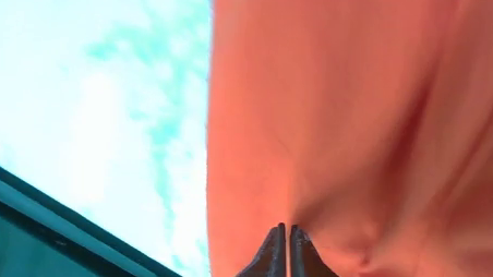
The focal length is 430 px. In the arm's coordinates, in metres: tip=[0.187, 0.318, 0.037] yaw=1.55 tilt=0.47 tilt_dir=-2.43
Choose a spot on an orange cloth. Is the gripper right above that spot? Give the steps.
Orange cloth: at (428, 92)
Spot straight below the gripper: (301, 212)
Error right in the picture ≈ 0.039 m
Error up in the picture ≈ 0.050 m
Picture right, in the arm's axes = (cos(yaw), sin(yaw)) = (cos(1.55), sin(1.55)) = (0.021, 1.000)
Picture up, in the arm's axes = (-sin(yaw), cos(yaw)) = (-1.000, 0.021)
Move = error right * picture right + error up * picture up = 0.039 * (0.021, 1.000) + 0.050 * (-1.000, 0.021) = (-0.049, 0.040) m
Goal = tip + move = (0.187, 0.318) + (-0.049, 0.040) = (0.138, 0.358) m
Distance to move = sqrt((-0.049)^2 + 0.040^2) = 0.063 m
Lined up (within 0.02 m)? 0.063 >= 0.02, so no
